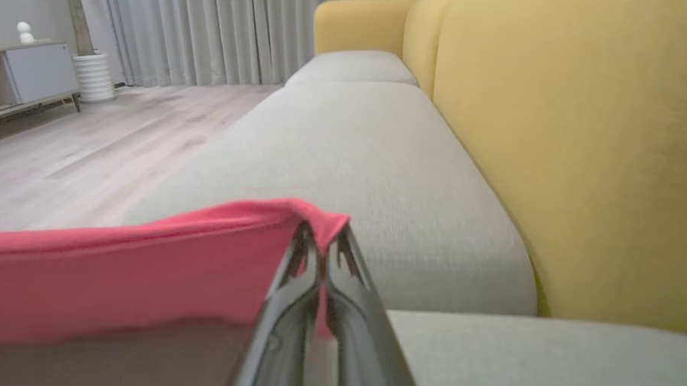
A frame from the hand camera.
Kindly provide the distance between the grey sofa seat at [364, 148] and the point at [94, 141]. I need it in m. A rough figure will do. Roughly 1.8 m in a straight line.
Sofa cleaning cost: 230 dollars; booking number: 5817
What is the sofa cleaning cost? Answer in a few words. 230 dollars
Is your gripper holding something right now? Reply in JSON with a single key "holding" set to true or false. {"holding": true}
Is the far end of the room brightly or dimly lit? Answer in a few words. Brightly lit
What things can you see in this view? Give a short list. Sofa, pink cloth, gripper, curtains, cabinet, white pot
